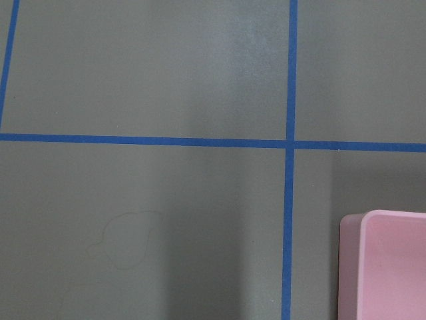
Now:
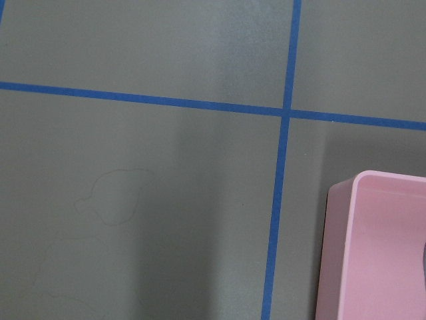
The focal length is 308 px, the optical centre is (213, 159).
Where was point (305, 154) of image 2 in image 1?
[312, 185]
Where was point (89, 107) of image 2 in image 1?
[95, 152]
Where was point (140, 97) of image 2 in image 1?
[143, 139]
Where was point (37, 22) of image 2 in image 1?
[42, 73]
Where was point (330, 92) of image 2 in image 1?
[334, 120]
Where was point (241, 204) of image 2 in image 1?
[251, 241]
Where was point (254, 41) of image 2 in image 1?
[252, 74]
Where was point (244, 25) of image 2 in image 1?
[241, 59]
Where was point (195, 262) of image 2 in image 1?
[208, 303]
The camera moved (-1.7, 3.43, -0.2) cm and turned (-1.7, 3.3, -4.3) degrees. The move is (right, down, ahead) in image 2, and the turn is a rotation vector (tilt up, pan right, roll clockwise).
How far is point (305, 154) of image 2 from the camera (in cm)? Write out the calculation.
Match in image 1: (312, 185)
Lens distortion: small
Without the rotation = (312, 185) rotated by (1.7, -3.3, 4.3) degrees = (291, 182)
Parallax in y = 182 − 154 = 28 px
Pixels from centre = 182 − 159 = 23 px
Depth = (focal length × move down − pixels from centre × move ahead) / parallax = (308 × 3.43 − 23 × (-0.2)) / 28 = (1056.44 − (-4.6)) / 28 = 1061.04 / 28 = 37.9 cm
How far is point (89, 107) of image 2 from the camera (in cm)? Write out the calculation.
Match in image 1: (95, 152)
Lens distortion: small
Without the rotation = (95, 152) rotated by (1.7, -3.3, 4.3) degrees = (75, 133)
Parallax in y = 133 − 107 = 26 px
Pixels from centre = 133 − 159 = -26 px
Depth = (focal length × move down − pixels from centre × move ahead) / parallax = (308 × 3.43 − (-26) × (-0.2)) / 26 = (1056.44 − 5.2) / 26 = 1051.24 / 26 = 40.4 cm
